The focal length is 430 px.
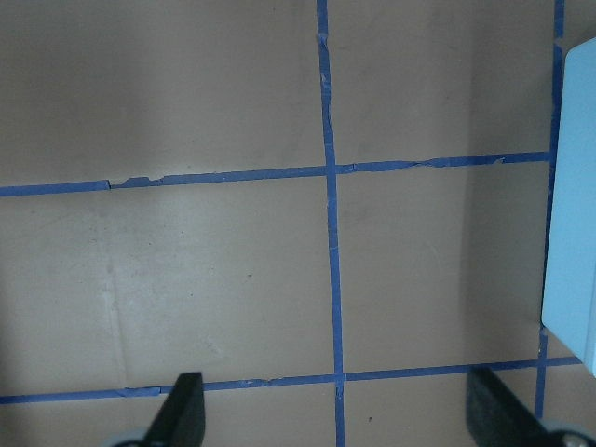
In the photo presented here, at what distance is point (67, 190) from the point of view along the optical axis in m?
0.452

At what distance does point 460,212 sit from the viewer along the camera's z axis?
46.6cm

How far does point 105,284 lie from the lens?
0.473m

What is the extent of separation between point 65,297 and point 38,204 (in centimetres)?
10.5

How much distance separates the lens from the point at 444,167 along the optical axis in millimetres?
456

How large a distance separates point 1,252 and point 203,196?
0.227 m

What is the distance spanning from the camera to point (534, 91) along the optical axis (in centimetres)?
44.2

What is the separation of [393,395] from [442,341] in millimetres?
86

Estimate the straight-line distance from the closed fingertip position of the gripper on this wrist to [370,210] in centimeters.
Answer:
31.8

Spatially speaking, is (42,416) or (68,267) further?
(42,416)

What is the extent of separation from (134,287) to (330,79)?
0.304 meters

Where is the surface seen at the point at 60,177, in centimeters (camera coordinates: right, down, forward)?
(-24.8, -4.8, 44.9)

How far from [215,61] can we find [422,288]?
12.76 inches

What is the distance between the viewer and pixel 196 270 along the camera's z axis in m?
0.472

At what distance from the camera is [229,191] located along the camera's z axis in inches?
17.94

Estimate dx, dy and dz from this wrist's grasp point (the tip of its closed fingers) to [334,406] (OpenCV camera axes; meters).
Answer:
(0.029, 0.157, 0.348)

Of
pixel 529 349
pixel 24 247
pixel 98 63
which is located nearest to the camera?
pixel 98 63

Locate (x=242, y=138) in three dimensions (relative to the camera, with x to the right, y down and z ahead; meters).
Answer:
(-0.059, -0.088, 0.445)

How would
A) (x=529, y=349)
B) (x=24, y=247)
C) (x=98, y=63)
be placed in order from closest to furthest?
(x=98, y=63) → (x=24, y=247) → (x=529, y=349)

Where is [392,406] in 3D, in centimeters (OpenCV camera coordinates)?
(10.9, 21.6, 51.0)

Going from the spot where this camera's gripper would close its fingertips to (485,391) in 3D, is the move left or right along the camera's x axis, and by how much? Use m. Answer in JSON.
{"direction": "right", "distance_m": 0.044}

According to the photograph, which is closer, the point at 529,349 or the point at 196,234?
the point at 196,234

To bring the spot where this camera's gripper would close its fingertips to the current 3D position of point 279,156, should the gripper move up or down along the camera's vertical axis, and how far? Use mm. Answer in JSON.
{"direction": "up", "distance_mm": 127}

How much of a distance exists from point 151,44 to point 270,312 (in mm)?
304

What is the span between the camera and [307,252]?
0.471 meters

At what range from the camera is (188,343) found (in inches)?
19.24

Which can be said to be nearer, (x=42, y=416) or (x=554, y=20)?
(x=554, y=20)
